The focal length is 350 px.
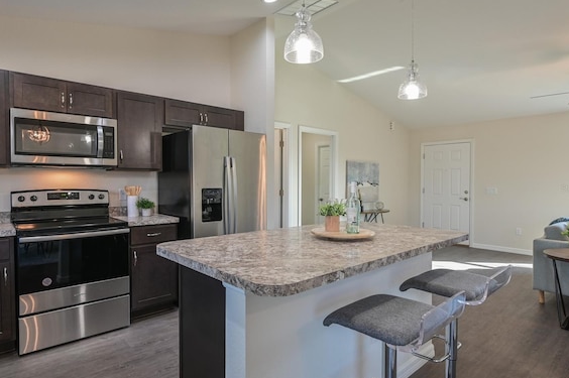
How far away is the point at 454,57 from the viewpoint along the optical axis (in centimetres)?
446

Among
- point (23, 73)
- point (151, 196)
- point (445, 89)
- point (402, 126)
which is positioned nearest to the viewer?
point (23, 73)

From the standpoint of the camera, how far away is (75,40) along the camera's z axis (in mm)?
3077

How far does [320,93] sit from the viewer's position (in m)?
5.50

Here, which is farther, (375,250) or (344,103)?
(344,103)

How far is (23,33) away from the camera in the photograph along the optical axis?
2.81 m

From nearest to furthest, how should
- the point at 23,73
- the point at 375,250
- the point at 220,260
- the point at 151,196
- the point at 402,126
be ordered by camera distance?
the point at 220,260 → the point at 375,250 → the point at 23,73 → the point at 151,196 → the point at 402,126

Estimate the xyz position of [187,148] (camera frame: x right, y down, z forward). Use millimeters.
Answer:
(-894, -369, 3147)

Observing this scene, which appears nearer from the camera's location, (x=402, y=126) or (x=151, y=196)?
(x=151, y=196)

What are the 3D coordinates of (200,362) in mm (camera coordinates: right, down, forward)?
(-403, 826, 1641)

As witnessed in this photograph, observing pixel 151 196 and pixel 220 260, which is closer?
pixel 220 260

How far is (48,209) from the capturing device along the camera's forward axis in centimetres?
288

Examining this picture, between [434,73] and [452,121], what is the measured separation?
1988 mm

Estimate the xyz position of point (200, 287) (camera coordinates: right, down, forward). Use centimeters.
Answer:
(-40, 46, 161)

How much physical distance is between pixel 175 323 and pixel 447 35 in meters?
4.16

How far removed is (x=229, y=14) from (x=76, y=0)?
1319mm

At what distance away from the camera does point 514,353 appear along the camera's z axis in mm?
2540

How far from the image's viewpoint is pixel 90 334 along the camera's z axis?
2631mm

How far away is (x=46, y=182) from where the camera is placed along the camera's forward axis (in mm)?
2952

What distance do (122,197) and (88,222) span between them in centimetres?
68

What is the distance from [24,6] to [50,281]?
2126mm

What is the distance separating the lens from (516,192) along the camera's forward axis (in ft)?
20.0

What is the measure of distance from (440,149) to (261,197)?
4775mm
